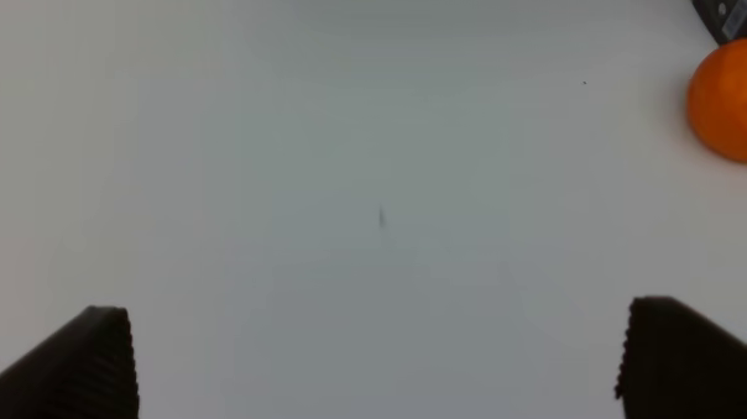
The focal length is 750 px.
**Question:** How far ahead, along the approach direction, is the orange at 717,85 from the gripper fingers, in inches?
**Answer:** 12.6 inches.

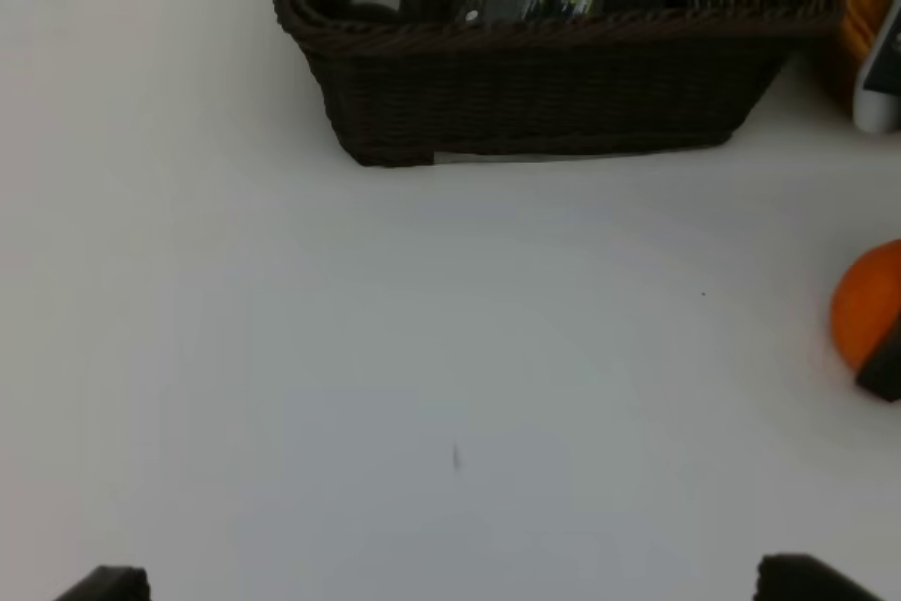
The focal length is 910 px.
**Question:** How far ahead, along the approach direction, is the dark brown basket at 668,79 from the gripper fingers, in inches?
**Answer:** 16.5 inches.

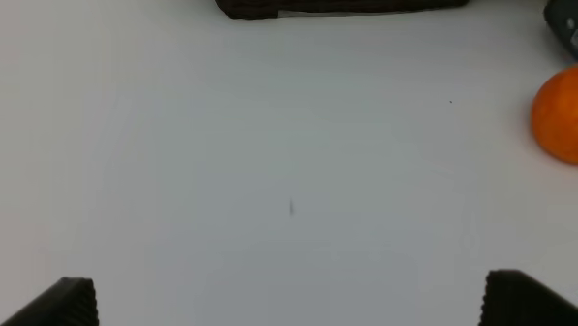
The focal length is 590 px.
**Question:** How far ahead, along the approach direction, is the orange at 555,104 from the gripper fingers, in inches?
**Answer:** 12.6 inches.

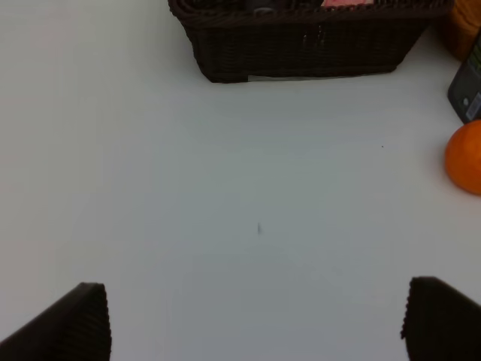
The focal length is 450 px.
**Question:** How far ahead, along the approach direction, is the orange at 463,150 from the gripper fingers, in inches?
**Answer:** 12.6 inches.

